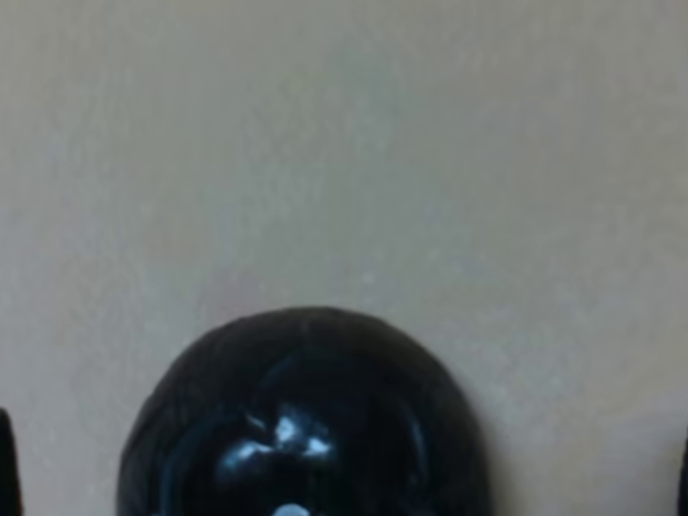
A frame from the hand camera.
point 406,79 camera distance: 0.166 m
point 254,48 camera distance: 0.166 m
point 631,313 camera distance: 0.168 m
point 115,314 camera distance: 0.166 m
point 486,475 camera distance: 0.132 m
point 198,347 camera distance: 0.135 m
